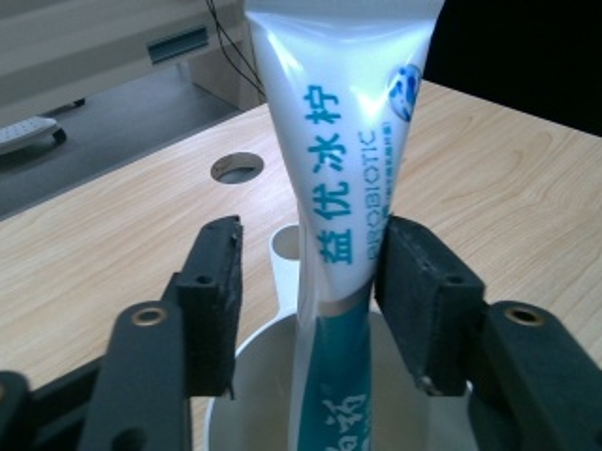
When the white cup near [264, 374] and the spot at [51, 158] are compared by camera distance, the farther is the spot at [51, 158].
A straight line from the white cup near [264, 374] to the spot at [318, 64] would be 99 mm long.
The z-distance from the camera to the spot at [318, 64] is 81 mm.
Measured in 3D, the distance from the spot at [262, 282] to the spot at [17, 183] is 1597 mm.
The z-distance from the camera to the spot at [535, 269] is 266 mm.
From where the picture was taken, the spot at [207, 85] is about 1862 mm away.
